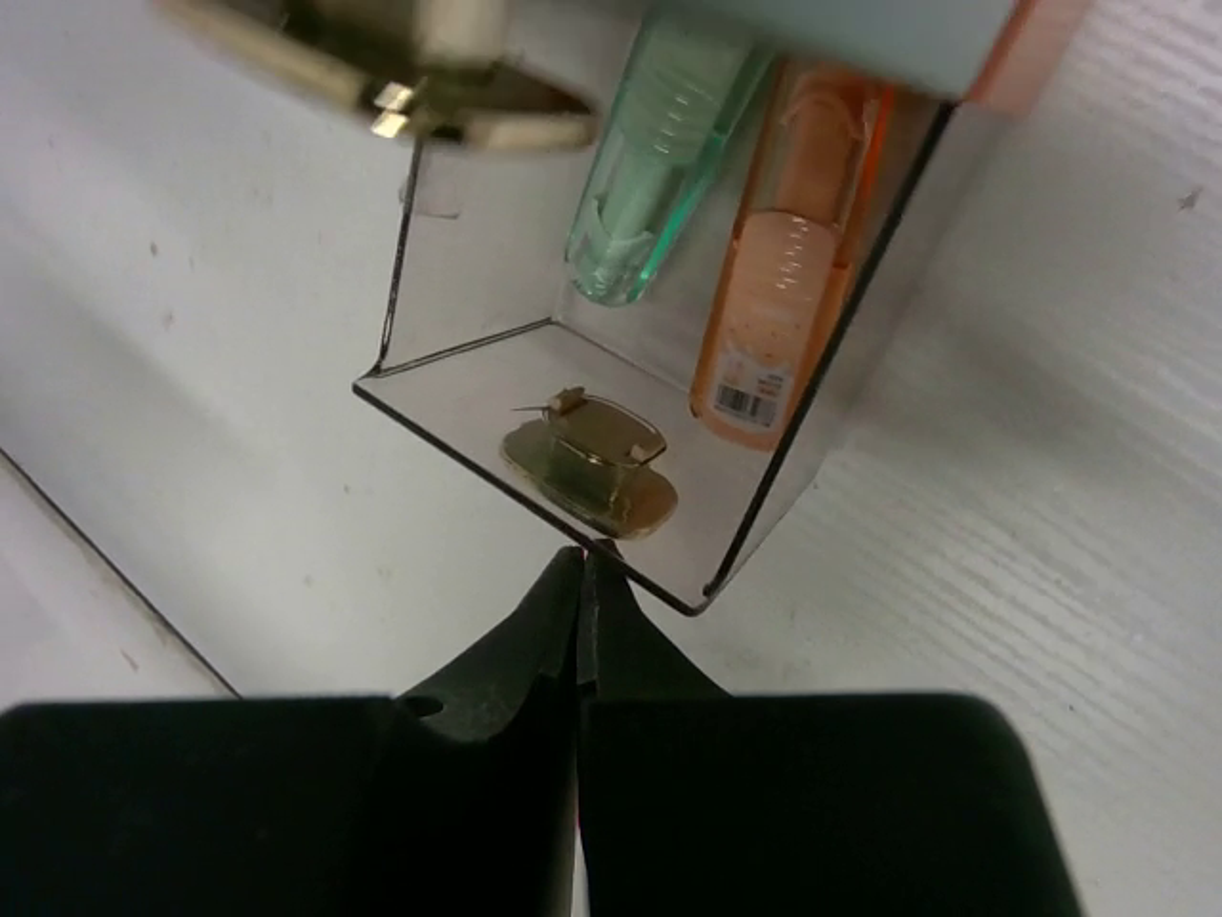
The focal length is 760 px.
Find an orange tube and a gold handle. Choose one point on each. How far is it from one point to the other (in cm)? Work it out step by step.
Orange tube: at (783, 287), depth ≈ 14.9 cm
Gold handle: at (589, 461), depth ≈ 15.4 cm
Difference in the image plane ≈ 5.1 cm
Depth difference = 15.4 - 14.9 = 0.5 cm
Distance = sqrt(difference in the image plane^2 + depth difference^2) = sqrt(5.1^2 + 0.5^2) = 5.1 cm
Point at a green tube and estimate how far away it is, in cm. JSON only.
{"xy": [659, 172], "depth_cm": 16.0}
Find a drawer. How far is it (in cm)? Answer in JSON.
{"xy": [575, 365], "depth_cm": 19.2}
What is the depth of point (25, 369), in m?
0.389
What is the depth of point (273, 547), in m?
0.321
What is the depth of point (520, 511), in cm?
23.7
